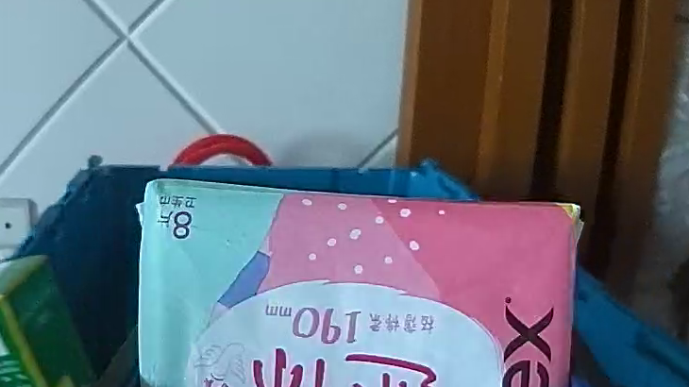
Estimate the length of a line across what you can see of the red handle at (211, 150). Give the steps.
Real size ≈ 11.4 cm
Opposite edges: (181, 150), (261, 150)
Size in the image = 261 - 181 = 80 px
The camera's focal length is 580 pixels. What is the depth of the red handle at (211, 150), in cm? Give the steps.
Depth = focal length × real size / size in the image = 580 × 11.4 / 80 = 82.7 cm
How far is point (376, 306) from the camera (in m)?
0.096
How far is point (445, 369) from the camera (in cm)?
9.3
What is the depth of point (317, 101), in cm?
92.4
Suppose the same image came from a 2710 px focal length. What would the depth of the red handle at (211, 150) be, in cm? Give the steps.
Depth = focal length × real size / size in the image = 2710 × 11.4 / 80 = 386.2 cm
